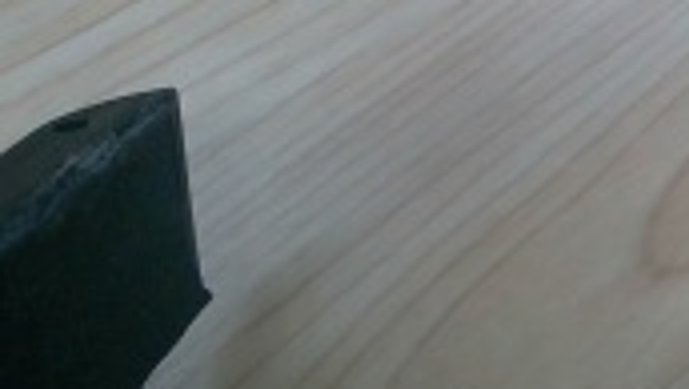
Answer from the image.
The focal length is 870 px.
distance from camera to pixel column 538, row 26?
A) 0.42 m
B) 0.22 m
C) 0.12 m
C)
distance from camera to pixel column 26, row 230?
A) 0.12 m
B) 0.07 m
B)
distance from camera to pixel column 614, row 370?
A) 0.11 m
B) 0.05 m
C) 0.20 m
D) 0.39 m
A)
distance from camera to pixel column 422, row 58?
A) 0.12 m
B) 0.23 m
C) 0.41 m
A)
distance from camera to pixel column 398, row 174?
A) 0.18 m
B) 0.08 m
C) 0.12 m
C)
distance from camera to pixel column 598, row 174?
A) 0.16 m
B) 0.11 m
C) 0.24 m
D) 0.35 m
B)
